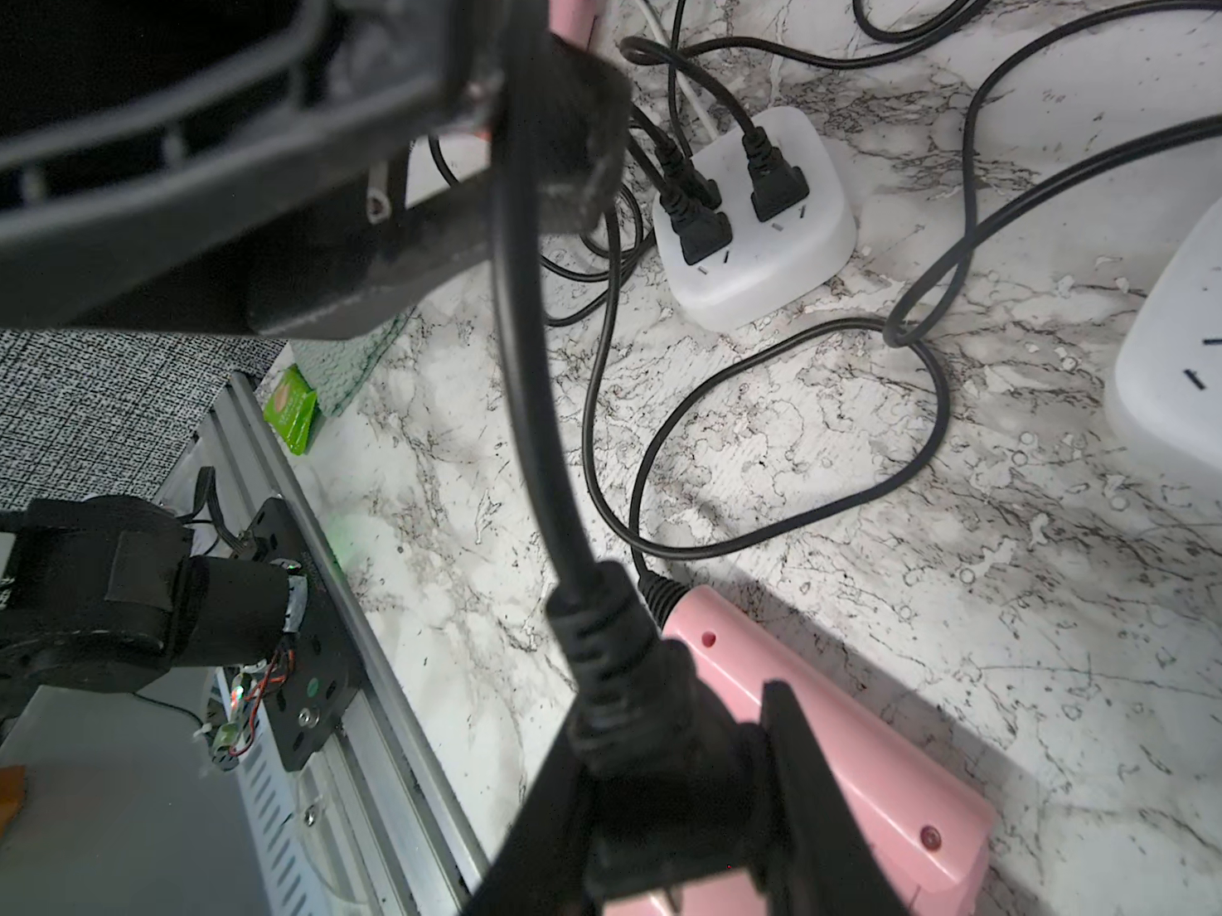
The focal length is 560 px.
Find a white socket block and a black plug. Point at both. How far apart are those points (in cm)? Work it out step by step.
White socket block: pixel (787, 254), depth ≈ 26.5 cm
Black plug: pixel (782, 188), depth ≈ 26.5 cm
Gap across the image ≈ 2.9 cm
Depth gap = 26.5 - 26.5 = 0.0 cm
Straight-line distance = sqrt(gap across the image^2 + depth gap^2) = sqrt(2.9^2 + 0.0^2) = 2.9 cm
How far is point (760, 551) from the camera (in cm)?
25.6
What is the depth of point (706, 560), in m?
0.267
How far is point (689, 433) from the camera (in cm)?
29.5
